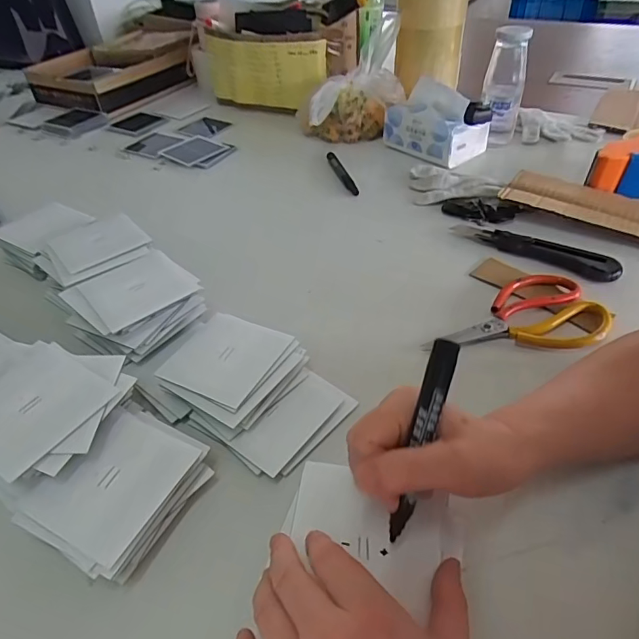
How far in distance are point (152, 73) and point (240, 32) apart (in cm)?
23.2

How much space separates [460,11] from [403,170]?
27.9 centimetres

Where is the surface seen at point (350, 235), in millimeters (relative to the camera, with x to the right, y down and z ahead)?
(39, -106, 598)

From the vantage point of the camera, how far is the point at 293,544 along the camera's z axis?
0.900 feet

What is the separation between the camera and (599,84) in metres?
0.983

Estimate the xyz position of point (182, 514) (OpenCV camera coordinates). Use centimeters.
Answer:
(-9.7, 13.8, 33.5)

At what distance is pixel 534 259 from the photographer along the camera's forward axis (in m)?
0.539

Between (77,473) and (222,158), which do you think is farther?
(222,158)

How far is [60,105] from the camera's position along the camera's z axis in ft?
3.188

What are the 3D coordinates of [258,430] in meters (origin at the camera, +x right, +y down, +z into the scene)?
(-0.049, 0.089, 0.378)

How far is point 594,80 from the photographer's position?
3.286ft

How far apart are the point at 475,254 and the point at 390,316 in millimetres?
147

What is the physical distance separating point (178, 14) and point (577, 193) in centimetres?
101.2

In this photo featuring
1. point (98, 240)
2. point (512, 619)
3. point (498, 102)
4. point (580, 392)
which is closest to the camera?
point (512, 619)

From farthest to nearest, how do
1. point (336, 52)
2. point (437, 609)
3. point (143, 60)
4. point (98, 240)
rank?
point (143, 60), point (336, 52), point (98, 240), point (437, 609)

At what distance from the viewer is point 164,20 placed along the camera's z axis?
3.673 feet

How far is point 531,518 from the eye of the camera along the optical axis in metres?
0.329

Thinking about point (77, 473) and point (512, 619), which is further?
point (77, 473)

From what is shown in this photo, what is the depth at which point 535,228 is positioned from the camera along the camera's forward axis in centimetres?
58.9

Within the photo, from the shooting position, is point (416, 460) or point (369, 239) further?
point (369, 239)

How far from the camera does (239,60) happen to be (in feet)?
2.830

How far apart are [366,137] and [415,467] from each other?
686 mm

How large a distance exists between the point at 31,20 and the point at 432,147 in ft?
3.771
